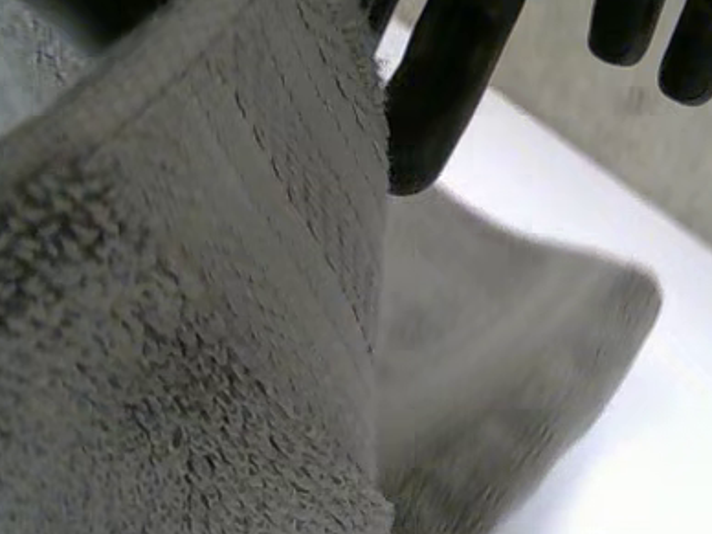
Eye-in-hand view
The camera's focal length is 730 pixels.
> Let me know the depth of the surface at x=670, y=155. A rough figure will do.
63 centimeters.
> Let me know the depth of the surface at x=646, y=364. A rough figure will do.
48 centimeters.
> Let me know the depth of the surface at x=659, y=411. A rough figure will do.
45 centimeters.
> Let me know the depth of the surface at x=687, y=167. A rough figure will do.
63 centimeters.
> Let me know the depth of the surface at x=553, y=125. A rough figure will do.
69 centimeters.
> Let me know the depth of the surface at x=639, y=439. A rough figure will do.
43 centimeters.
